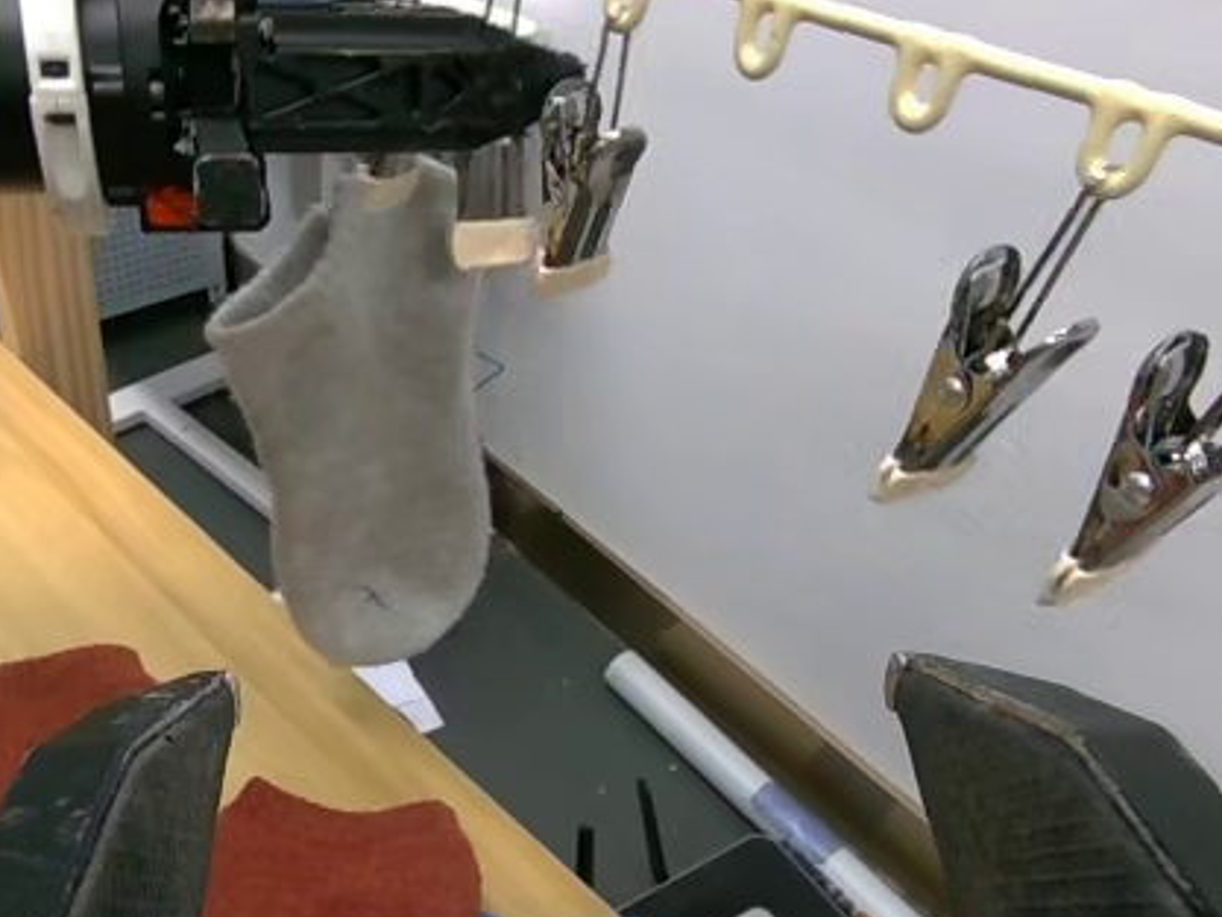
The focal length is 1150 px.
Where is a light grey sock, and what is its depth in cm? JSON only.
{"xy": [347, 350], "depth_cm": 32.5}
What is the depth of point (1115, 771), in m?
0.074
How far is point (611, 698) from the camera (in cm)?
127.3
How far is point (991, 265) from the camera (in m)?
0.205
